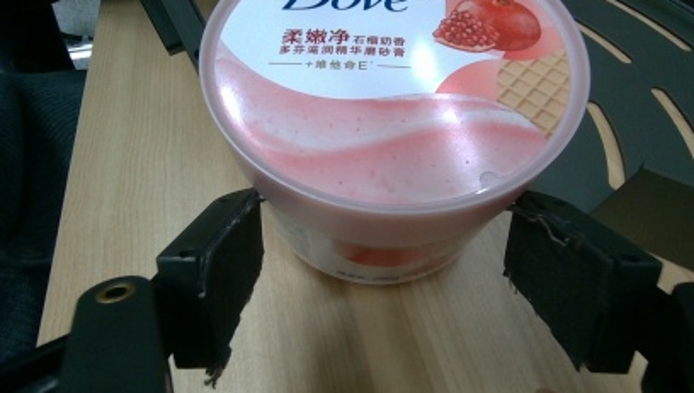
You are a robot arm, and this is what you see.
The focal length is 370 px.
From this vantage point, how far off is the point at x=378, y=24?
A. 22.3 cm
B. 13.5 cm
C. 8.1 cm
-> C
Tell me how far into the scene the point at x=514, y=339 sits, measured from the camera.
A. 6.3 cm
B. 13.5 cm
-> B
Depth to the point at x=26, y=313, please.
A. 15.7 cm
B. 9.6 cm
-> A
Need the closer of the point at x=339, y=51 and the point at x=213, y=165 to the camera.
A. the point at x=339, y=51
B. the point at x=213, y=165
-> A
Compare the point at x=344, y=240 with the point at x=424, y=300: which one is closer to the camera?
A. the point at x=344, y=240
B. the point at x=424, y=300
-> A
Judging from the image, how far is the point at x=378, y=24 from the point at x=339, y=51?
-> 1.1 cm.
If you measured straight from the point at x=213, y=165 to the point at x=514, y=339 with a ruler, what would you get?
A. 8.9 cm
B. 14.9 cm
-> B
